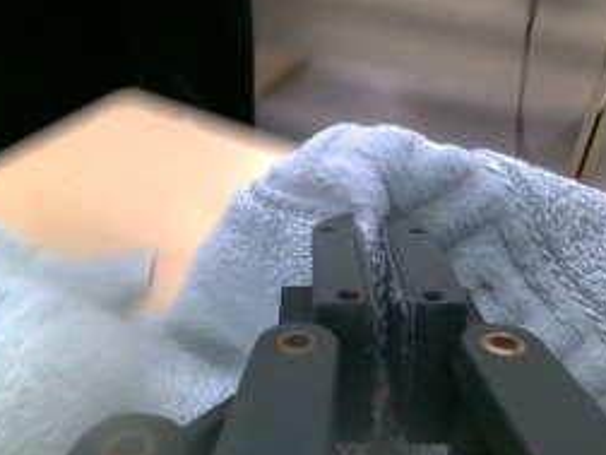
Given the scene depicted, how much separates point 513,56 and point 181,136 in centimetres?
106.3

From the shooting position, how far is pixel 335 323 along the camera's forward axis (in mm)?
78

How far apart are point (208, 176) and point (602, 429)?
1.615 feet

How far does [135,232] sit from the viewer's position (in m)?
0.468

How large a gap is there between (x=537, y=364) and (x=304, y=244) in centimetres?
7.8

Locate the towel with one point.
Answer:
[535,253]

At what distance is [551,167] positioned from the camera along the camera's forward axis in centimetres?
150.3

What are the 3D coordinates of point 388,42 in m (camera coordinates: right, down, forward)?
(0.246, -0.532, 1.493)

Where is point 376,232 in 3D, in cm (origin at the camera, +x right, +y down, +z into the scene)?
(1.7, 0.1, 12.0)

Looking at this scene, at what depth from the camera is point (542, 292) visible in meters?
0.138

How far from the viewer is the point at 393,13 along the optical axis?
56.23 inches

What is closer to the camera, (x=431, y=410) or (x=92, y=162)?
(x=431, y=410)

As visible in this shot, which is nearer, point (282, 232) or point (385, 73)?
point (282, 232)

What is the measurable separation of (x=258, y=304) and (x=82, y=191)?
437 mm

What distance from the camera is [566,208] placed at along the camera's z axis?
0.145 metres

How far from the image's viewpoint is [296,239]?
0.136 m

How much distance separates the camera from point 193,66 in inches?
53.12

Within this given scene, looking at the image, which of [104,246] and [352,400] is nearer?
[352,400]
